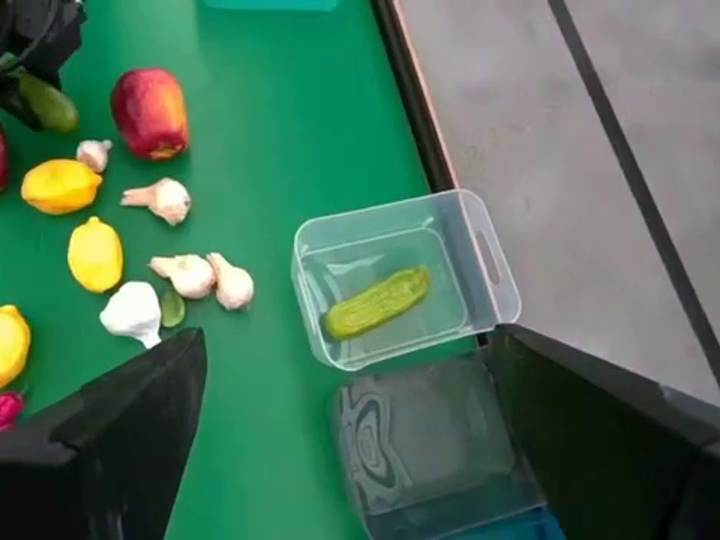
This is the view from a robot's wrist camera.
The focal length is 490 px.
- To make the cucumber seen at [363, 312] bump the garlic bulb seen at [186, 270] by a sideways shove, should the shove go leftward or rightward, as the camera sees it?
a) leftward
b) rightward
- a)
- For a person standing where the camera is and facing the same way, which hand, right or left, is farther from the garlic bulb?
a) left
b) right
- b)
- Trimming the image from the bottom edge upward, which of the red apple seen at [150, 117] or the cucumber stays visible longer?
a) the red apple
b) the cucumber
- a)
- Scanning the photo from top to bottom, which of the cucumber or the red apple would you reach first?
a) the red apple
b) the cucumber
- a)
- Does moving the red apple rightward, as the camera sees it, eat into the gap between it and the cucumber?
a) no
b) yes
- b)
